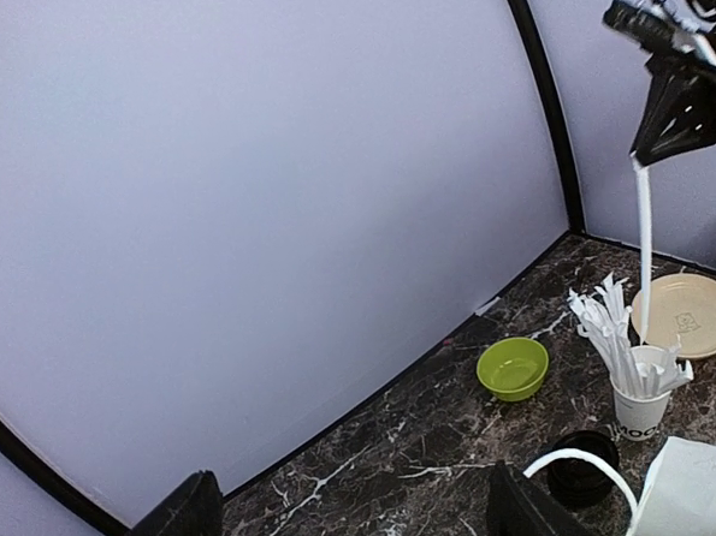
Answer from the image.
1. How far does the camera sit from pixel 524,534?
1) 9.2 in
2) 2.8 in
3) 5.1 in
2
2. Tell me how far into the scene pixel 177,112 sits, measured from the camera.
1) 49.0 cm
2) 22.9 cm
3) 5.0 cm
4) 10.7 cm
1
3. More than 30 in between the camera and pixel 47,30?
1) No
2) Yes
1
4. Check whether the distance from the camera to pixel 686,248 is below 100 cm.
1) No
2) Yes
2
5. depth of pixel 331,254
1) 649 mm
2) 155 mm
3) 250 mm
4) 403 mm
1
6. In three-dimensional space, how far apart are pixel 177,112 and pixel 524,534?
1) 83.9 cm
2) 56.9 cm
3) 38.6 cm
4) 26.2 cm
2
